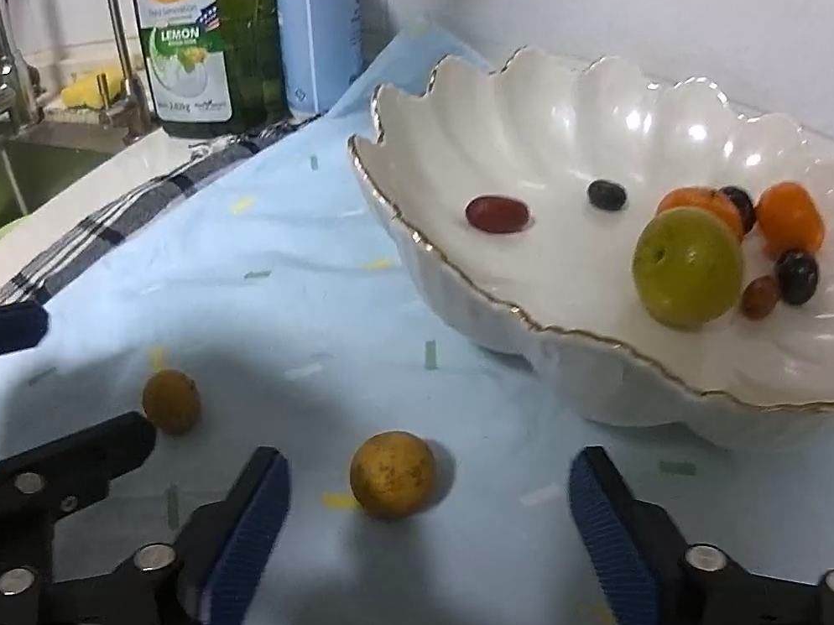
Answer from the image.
Moving the center of a region of interest from the green fruit seen at x=685, y=263 over to the yellow-brown speckled fruit seen at x=391, y=476, is the horizontal move to the left or right? left
Poking the green fruit seen at x=685, y=263 so it moves away from the image's vertical centre line: right or left side? left
